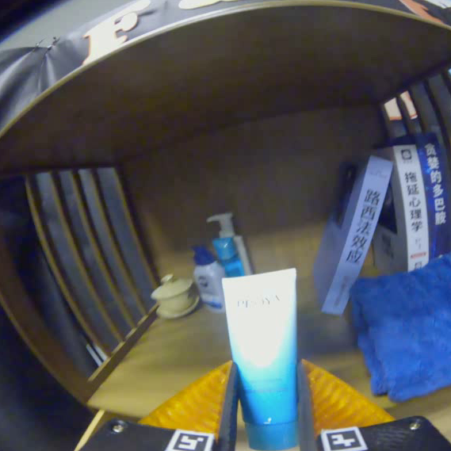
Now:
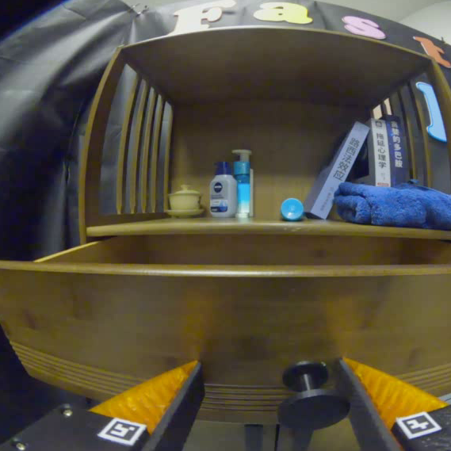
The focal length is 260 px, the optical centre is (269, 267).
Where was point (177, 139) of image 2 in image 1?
[138, 210]
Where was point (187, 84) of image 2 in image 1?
[109, 147]
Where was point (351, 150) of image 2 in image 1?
[369, 211]
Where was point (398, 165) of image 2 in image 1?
[439, 220]
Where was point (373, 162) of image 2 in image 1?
[403, 220]
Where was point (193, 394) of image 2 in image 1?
on the gripper
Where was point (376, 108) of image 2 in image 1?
[389, 102]
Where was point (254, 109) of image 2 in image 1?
[219, 142]
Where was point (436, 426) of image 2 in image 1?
on the gripper
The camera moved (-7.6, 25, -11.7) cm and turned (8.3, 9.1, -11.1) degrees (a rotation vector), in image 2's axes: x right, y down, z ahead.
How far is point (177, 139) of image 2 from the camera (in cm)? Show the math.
Same point in image 1: (138, 210)
Lens distortion: too large to triangulate
Depth by eye ≈ 56.0 cm
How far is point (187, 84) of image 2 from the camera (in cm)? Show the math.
Same point in image 1: (109, 147)
Lens distortion: too large to triangulate
Depth by eye ≈ 42.1 cm
